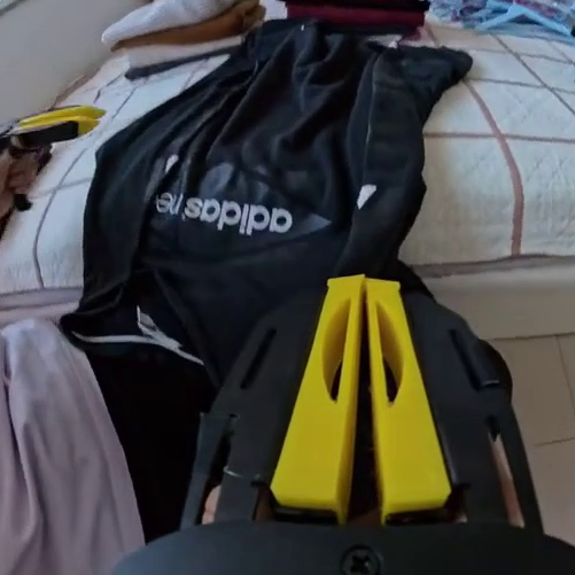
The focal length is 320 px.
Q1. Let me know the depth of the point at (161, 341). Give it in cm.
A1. approx. 32.9 cm

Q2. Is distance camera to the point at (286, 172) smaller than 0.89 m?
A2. yep

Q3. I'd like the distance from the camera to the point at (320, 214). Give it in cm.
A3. approx. 35.9 cm

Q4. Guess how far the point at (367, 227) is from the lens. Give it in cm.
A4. approx. 32.0 cm

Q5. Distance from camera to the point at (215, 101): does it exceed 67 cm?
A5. nope

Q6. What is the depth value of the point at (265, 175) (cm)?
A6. approx. 38.3 cm

